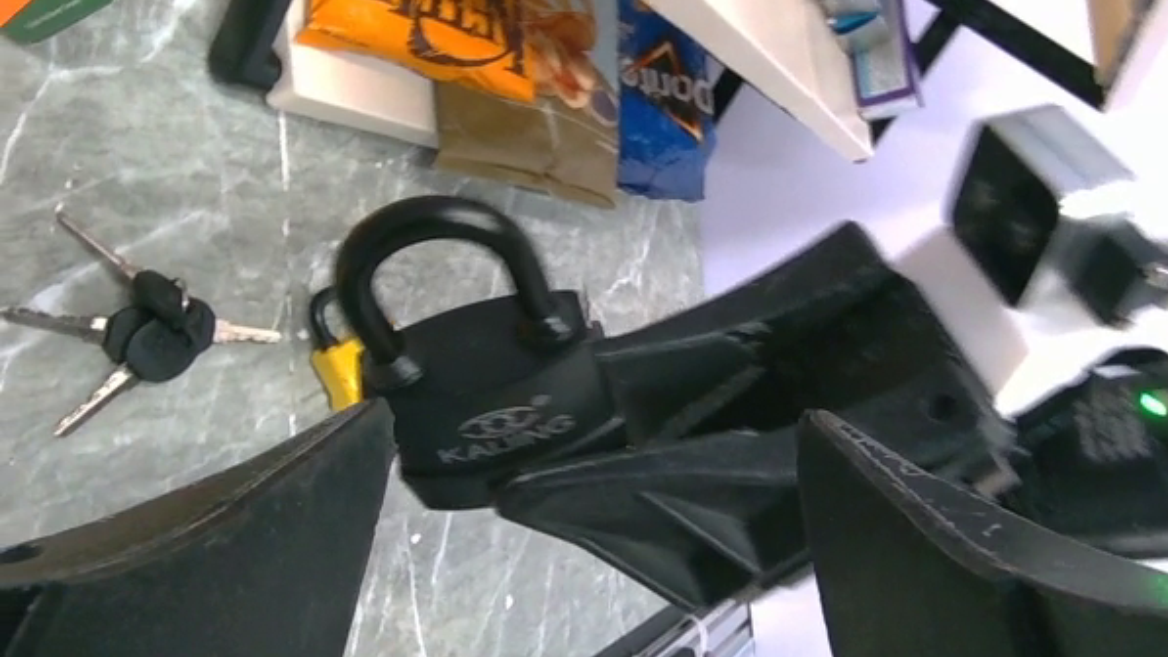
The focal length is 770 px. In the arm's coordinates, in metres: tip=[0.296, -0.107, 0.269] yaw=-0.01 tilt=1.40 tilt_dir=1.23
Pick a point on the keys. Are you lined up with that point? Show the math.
Keys: at (147, 333)
Where the gripper would land, going straight down: (438, 435)
Offset right in the image ≈ 0.043 m (as if seen from straight overhead; perspective puts the point's pixel left of the landing spot)
Offset up in the image ≈ 0.064 m
Image right, in the arm's axes = (cos(yaw), sin(yaw)) = (cos(-0.01), sin(-0.01)) = (1.000, -0.010)
Image up, in the arm's axes = (-sin(yaw), cos(yaw)) = (0.010, 1.000)
Move = offset right × image right + offset up × image up = 0.043 × (1.000, -0.010) + 0.064 × (0.010, 1.000) = (0.044, 0.064) m
New position = tip + move = (0.296, -0.107) + (0.044, 0.064) = (0.340, -0.043) m
Length of the move = √(0.044² + 0.064²) = 0.078 m
Lined up (within 0.02 m)? 0.078 ≥ 0.02, so no
